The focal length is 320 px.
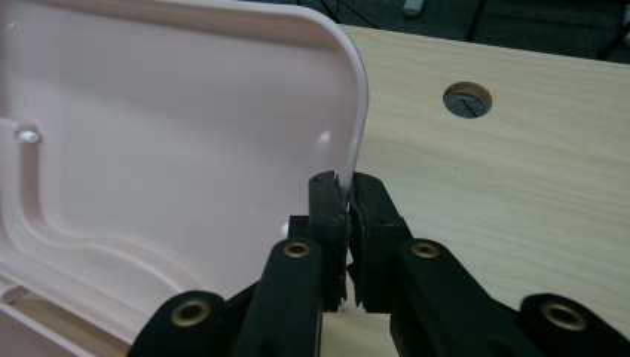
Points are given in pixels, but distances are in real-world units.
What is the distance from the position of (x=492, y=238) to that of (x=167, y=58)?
0.280 metres

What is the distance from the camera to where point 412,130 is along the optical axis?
1.098ft

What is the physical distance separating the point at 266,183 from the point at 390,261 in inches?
4.19

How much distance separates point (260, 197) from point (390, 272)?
109 mm

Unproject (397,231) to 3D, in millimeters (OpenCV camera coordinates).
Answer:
(20, 13, 77)

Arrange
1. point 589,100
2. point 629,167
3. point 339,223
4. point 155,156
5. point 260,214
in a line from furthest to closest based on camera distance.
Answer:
1. point 589,100
2. point 629,167
3. point 155,156
4. point 260,214
5. point 339,223

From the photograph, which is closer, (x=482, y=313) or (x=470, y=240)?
(x=482, y=313)

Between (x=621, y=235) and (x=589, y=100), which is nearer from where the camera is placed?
(x=621, y=235)

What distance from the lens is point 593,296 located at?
246 millimetres

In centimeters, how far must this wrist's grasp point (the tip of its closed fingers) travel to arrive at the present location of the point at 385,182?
20.9

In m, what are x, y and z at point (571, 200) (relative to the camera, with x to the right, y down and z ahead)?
(0.225, 0.019, 0.281)

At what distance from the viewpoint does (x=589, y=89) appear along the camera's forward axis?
32.8 centimetres

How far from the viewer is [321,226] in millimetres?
79

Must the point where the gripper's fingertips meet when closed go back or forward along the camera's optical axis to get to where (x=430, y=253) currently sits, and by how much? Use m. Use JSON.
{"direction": "back", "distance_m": 0.041}

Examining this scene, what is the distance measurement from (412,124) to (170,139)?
0.241 m

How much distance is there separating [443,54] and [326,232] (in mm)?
367

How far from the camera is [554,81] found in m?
0.338

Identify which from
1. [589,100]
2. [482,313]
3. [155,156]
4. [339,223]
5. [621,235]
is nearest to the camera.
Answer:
[482,313]

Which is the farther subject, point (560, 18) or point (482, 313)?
point (560, 18)

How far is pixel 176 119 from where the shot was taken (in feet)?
0.615

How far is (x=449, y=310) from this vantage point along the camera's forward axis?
0.180 ft

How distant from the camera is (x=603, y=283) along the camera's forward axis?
0.817 feet

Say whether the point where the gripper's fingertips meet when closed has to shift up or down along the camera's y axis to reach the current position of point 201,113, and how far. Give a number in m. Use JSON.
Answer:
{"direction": "up", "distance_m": 0.043}

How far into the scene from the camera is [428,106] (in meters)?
0.345

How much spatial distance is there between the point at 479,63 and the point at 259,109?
305 millimetres

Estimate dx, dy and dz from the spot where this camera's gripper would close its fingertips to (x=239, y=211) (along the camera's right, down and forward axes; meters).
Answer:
(-0.050, 0.012, 0.068)

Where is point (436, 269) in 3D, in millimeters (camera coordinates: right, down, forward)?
(25, 19, 65)
